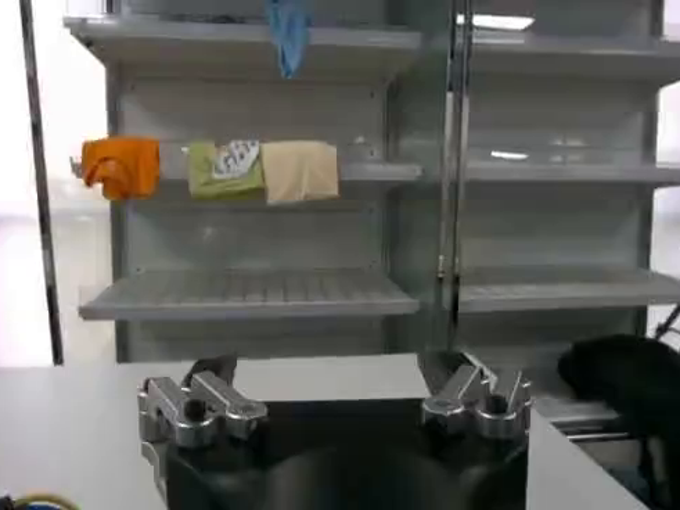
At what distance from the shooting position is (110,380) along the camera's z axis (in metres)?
0.600

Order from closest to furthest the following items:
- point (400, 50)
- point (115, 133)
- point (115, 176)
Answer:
point (115, 176) < point (400, 50) < point (115, 133)

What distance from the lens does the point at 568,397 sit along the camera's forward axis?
1.484 m

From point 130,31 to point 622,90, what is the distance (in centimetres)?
166.5

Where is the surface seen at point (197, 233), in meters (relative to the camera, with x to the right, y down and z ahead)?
(-0.486, -0.073, 1.542)

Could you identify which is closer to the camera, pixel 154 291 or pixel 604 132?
pixel 154 291

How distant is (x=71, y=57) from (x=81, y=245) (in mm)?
676

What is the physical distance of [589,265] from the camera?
1.764m

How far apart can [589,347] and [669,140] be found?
38.55 inches

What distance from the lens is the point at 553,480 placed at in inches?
16.65

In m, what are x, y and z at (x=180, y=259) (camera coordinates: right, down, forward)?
(-0.547, 0.017, 1.548)

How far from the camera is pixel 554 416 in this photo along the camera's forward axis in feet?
4.515

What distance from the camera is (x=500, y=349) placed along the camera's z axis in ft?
5.652

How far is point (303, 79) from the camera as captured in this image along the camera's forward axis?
1.556m

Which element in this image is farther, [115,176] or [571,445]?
[115,176]

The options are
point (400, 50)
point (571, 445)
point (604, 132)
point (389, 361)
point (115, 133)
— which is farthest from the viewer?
point (604, 132)

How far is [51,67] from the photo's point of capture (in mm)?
1601

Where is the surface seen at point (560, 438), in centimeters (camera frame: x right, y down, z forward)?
(23.5, 19.6, 49.3)

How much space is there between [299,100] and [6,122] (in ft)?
3.602

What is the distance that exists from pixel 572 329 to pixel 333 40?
1349 millimetres

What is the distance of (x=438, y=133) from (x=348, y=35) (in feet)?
1.159

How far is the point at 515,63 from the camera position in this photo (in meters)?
1.455

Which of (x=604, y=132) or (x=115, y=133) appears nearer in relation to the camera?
(x=115, y=133)
